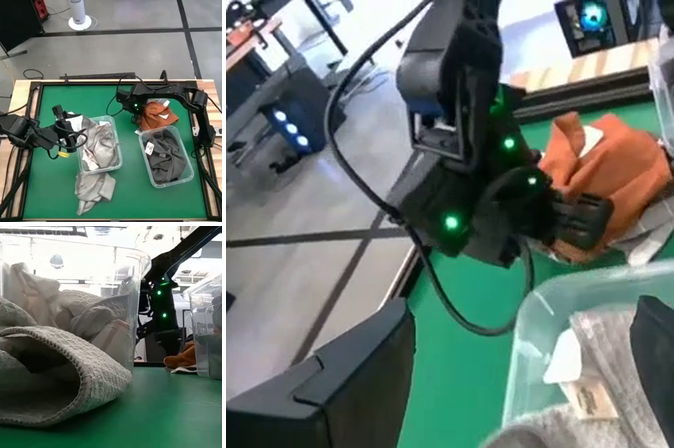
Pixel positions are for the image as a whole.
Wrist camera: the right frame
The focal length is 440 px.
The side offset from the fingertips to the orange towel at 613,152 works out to 13.6 cm right.
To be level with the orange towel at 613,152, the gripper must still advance 40.2 cm.
